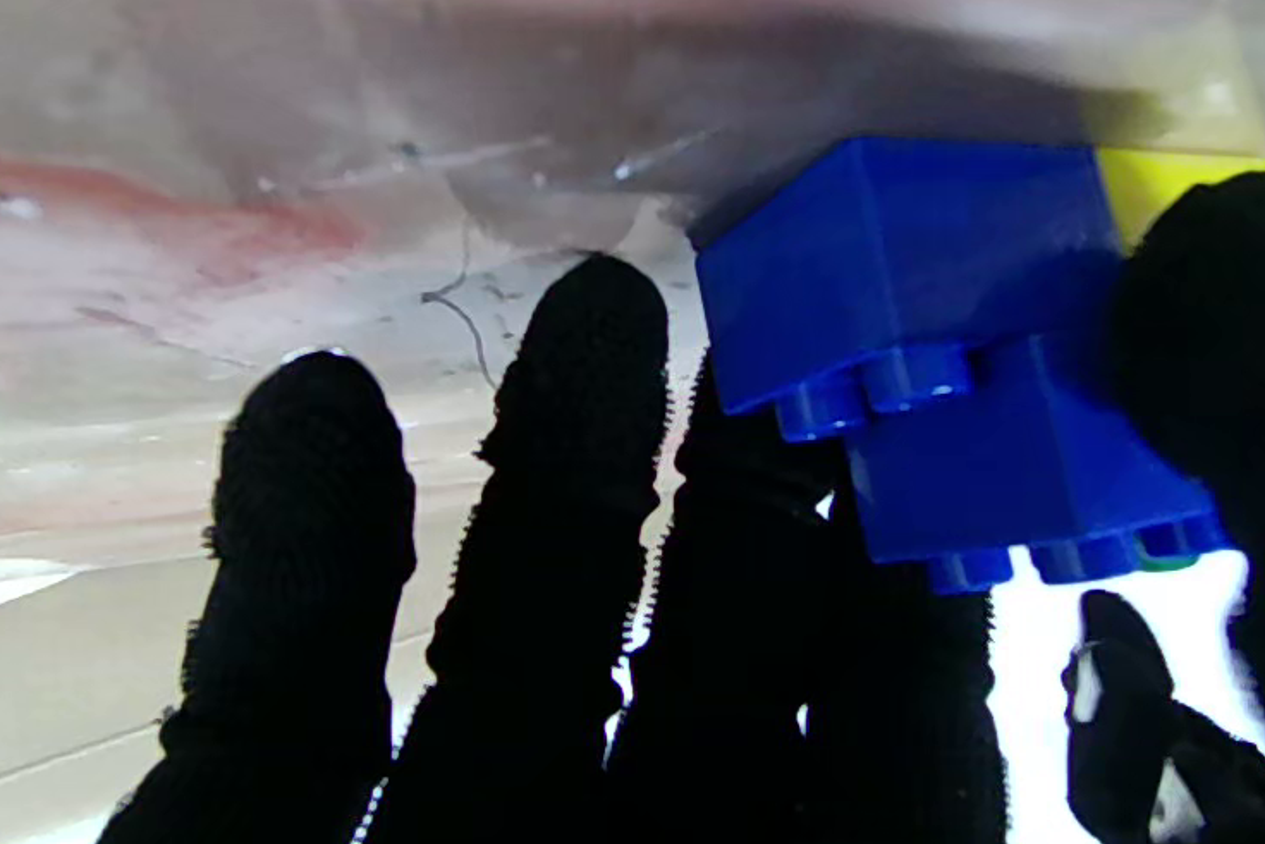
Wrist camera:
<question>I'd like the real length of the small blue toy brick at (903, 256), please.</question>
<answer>close to 39 millimetres</answer>
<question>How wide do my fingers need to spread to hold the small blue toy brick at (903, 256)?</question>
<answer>Approximately 23 millimetres.</answer>
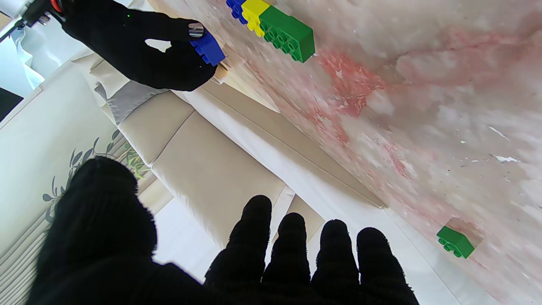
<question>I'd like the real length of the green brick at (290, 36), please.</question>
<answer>close to 68 millimetres</answer>
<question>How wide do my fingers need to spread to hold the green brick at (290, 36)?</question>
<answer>Approximately 36 millimetres.</answer>
